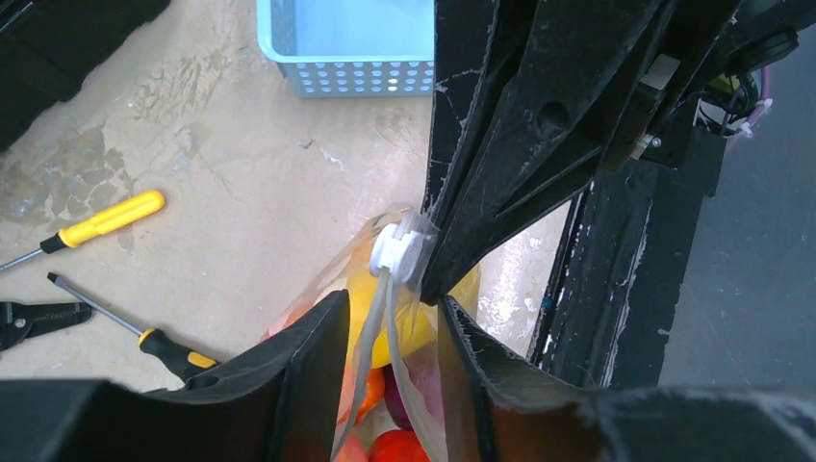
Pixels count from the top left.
lateral correction for the blue basket near column 369, row 64: left
fingertip plane to the blue basket near column 369, row 64 (centimetres): 23.6
